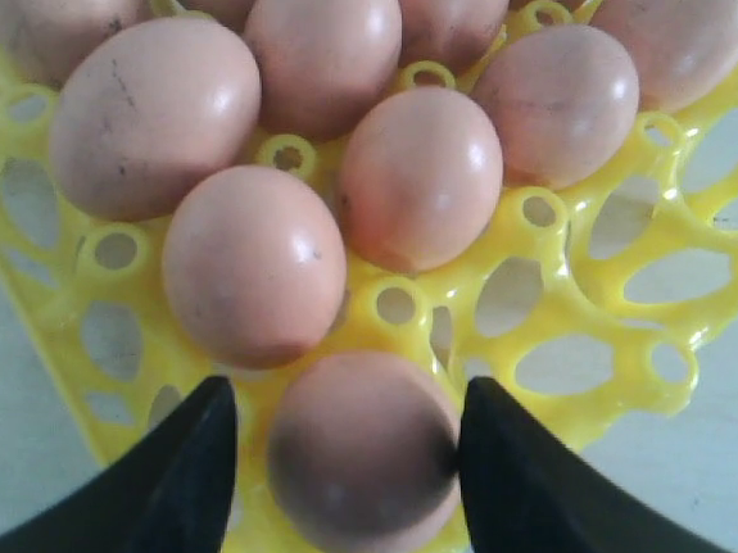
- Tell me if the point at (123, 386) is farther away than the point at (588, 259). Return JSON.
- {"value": false}
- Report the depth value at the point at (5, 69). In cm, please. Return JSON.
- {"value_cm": 16.6}
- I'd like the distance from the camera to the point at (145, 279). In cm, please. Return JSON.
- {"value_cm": 15.4}
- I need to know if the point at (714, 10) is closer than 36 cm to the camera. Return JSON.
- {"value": true}
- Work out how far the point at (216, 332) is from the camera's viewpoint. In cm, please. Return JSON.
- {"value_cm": 13.9}
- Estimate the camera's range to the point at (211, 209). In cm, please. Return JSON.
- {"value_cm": 13.8}
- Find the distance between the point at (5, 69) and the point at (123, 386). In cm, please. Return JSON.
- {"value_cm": 9.0}
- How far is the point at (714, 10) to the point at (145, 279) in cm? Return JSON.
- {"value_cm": 16.2}
